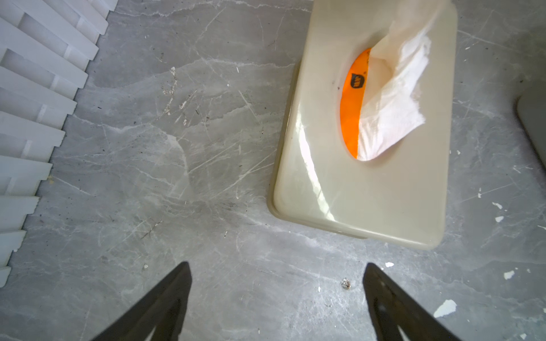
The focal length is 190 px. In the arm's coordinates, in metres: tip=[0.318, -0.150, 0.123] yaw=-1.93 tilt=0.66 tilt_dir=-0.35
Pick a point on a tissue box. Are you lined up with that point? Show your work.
Tissue box: at (363, 191)
Spot straight below the gripper: (275, 236)
Gap right in the picture ≈ 0.063 m
Gap up in the picture ≈ 0.041 m
Picture right, in the arm's axes = (cos(yaw), sin(yaw)) = (cos(-1.93), sin(-1.93)) = (-0.352, -0.936)
Picture up, in the arm's axes = (-sin(yaw), cos(yaw)) = (0.936, -0.352)
Move = gap right × picture right + gap up × picture up = 0.063 × (-0.352, -0.936) + 0.041 × (0.936, -0.352) = (0.016, -0.073) m
Target = tip + move = (0.318, -0.150) + (0.016, -0.073) = (0.334, -0.223) m
Distance to move = √(0.016² + (-0.073)²) = 0.075 m
Lined up (within 0.02 m)? 0.075 ≥ 0.02, so no
